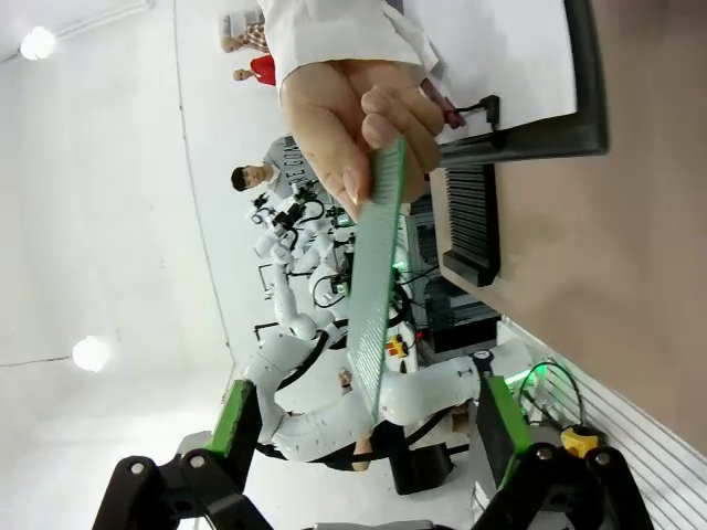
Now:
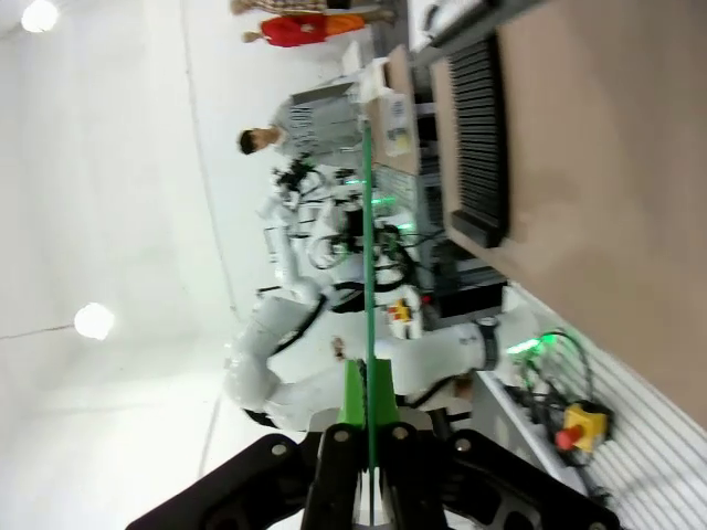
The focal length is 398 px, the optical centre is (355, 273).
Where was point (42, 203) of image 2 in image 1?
[37, 237]
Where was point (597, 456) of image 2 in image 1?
hidden
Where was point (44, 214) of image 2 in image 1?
[39, 248]
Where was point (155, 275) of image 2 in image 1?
[149, 311]
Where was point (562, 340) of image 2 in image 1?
[553, 370]
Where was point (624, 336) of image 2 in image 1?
[609, 364]
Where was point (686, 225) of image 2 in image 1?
[660, 263]
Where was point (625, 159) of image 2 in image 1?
[605, 204]
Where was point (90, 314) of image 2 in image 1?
[87, 346]
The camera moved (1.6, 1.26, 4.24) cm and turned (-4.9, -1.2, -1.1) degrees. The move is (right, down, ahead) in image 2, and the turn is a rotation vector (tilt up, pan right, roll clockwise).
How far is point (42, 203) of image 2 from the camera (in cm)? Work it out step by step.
In image 1: (37, 237)
Lens distortion: too large to triangulate
Estimated depth ~ 400.7 cm
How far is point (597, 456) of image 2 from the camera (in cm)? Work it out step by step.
In image 1: hidden, so can't triangulate
Estimated depth ~ 64.5 cm
